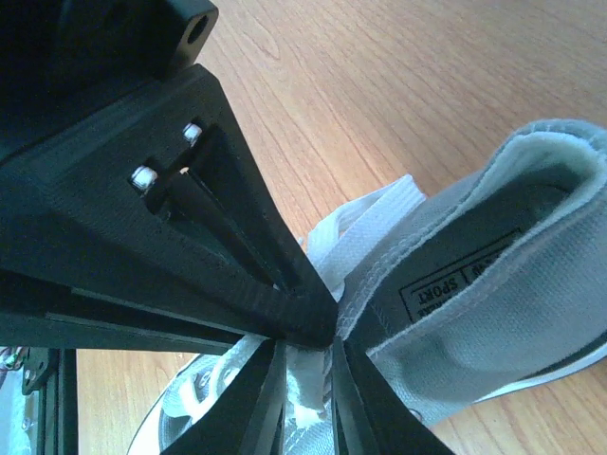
Subtracting the depth of the surface at [545, 281] from that of the surface at [472, 128] gives 8.0 centimeters.
Seen from the camera, the surface at [590, 265] lies at a depth of 7.9 centimeters.
Comparing the surface at [30, 263] and the surface at [312, 196], the smaller distance from the camera belongs to the surface at [30, 263].
In this image, the depth of the surface at [123, 178] is roughly 6.4 centimeters.
In this image, the depth of the surface at [94, 278] is roughly 6.5 centimeters.
The surface at [472, 128] and the surface at [123, 178] sit about 14.7 centimeters from each other.
